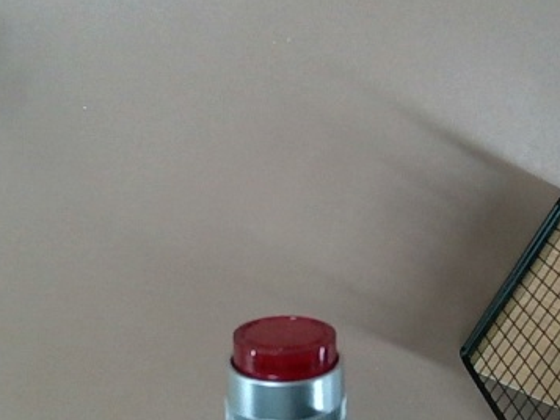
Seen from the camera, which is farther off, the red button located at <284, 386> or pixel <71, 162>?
Pixel <71, 162>.
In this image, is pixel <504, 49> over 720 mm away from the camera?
No.
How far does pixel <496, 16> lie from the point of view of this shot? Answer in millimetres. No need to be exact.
419 mm.
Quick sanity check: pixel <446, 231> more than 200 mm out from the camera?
Yes.
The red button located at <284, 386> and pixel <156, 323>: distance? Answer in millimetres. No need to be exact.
372 mm.
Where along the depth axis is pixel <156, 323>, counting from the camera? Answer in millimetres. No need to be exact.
482 mm.
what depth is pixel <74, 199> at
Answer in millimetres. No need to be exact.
454 mm.
